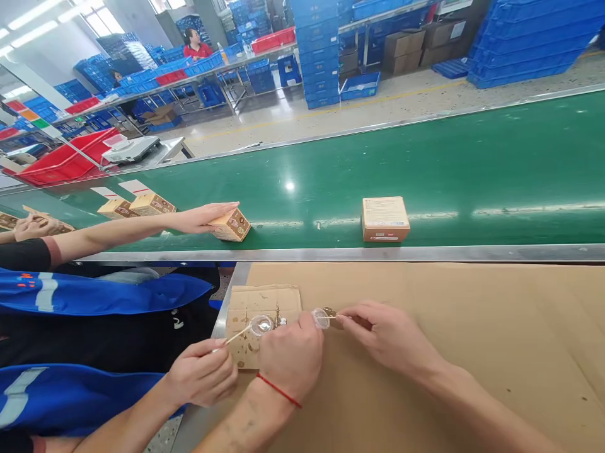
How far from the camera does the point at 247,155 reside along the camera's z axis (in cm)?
78.3

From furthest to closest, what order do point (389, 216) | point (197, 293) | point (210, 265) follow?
1. point (210, 265)
2. point (197, 293)
3. point (389, 216)

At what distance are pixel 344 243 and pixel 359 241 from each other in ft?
0.103

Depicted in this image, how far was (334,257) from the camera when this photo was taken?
17.34 inches

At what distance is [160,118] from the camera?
3.363 meters

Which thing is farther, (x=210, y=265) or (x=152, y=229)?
(x=210, y=265)

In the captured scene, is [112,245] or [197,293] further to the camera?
[197,293]

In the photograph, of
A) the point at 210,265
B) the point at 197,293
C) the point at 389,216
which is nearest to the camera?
the point at 389,216

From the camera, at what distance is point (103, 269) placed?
69.5 centimetres

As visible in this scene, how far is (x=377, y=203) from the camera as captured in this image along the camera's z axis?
42.9 cm

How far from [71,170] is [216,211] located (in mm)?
1459

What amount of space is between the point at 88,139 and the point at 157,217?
1.706m

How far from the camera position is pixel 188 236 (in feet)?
1.840

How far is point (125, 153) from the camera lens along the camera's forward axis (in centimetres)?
100.1

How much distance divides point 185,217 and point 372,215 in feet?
1.283

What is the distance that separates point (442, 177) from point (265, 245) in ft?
1.606

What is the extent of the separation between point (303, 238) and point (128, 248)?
566 mm

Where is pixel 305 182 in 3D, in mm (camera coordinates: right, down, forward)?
(6, -175, 626)

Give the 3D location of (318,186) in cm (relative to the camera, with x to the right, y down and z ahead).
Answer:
(4.4, -15.5, 60.5)

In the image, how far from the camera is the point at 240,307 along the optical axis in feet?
1.227

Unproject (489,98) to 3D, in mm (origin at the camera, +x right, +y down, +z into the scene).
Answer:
(1554, -1428, 1992)

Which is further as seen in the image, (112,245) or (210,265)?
(210,265)

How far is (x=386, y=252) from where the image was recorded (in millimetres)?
436
